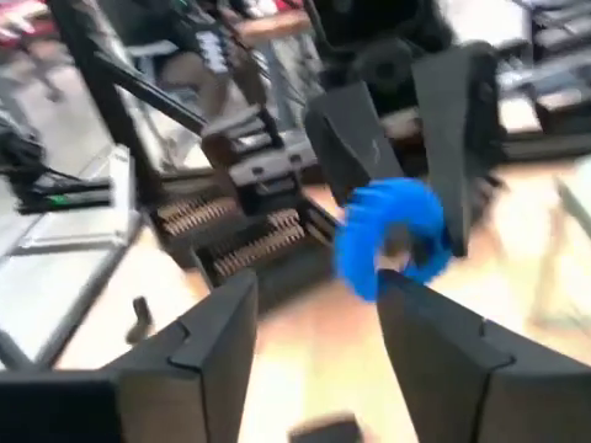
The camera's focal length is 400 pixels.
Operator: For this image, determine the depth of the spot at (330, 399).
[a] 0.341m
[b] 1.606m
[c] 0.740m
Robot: a
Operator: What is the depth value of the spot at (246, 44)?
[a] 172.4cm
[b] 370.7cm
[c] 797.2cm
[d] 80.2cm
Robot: a
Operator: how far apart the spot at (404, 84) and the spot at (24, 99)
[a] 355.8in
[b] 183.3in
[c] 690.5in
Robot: b
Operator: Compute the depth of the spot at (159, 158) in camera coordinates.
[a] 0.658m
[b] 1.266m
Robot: a
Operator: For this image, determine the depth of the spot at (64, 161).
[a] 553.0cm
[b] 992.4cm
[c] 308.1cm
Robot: c
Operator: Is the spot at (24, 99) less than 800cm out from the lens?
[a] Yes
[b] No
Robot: a
